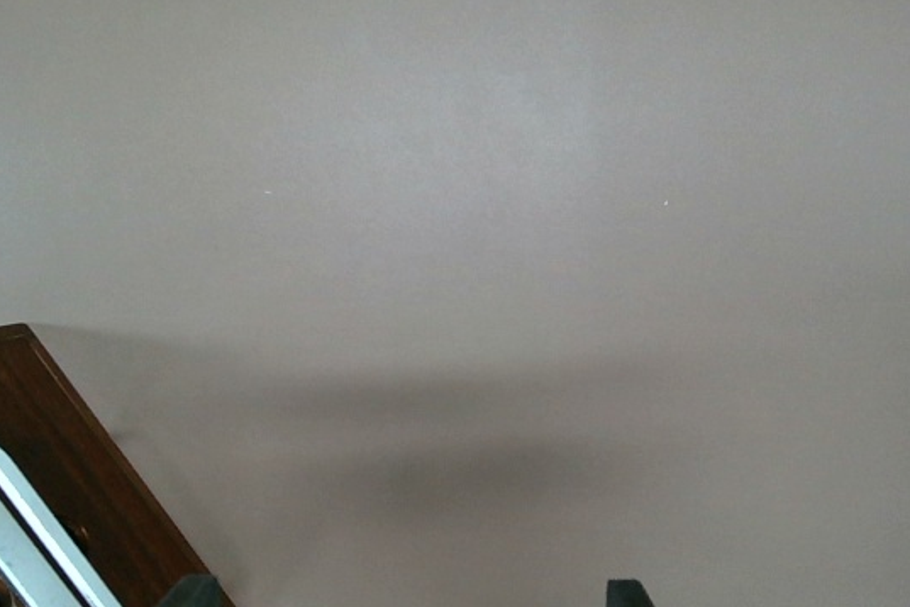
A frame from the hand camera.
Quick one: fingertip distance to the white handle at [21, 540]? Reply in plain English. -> The Euclidean distance from the gripper fingertips to the white handle at [21, 540] is 40 centimeters.
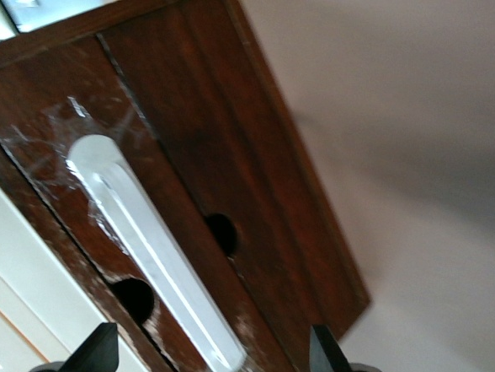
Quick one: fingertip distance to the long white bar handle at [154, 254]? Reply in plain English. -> The Euclidean distance from the gripper fingertips to the long white bar handle at [154, 254] is 8 centimeters.
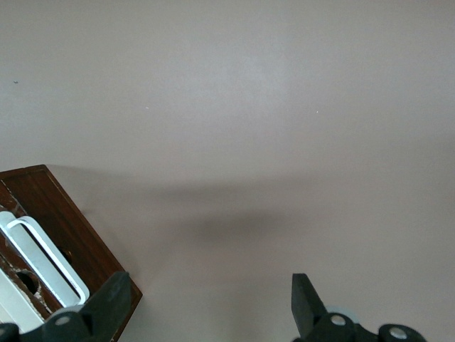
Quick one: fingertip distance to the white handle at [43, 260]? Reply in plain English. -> The Euclidean distance from the gripper fingertips to the white handle at [43, 260] is 40 centimeters.
